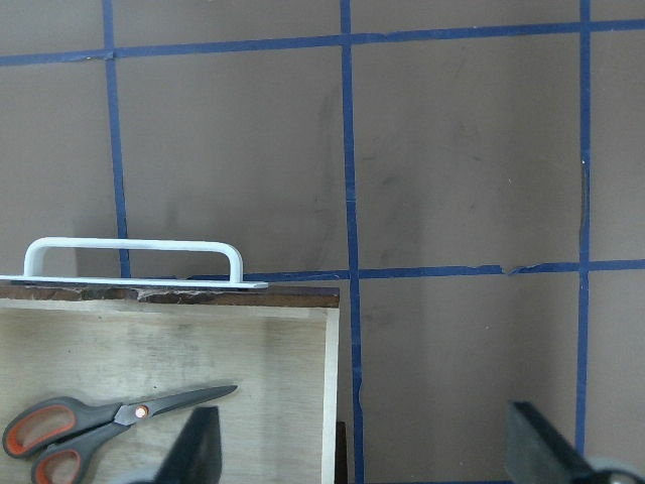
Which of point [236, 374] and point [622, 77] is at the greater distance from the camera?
point [622, 77]
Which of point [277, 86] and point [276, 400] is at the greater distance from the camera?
point [277, 86]
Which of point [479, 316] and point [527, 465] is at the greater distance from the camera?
point [479, 316]
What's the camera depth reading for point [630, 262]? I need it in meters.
about 0.481 m
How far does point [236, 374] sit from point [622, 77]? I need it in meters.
about 0.466 m
